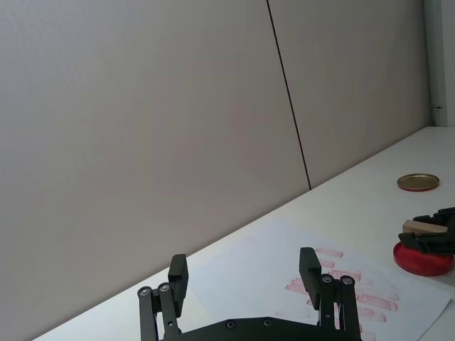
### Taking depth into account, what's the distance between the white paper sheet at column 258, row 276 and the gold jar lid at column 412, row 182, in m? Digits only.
0.35

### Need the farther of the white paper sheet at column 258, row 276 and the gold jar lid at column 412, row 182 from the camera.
gold jar lid

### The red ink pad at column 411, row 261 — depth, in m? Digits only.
0.34

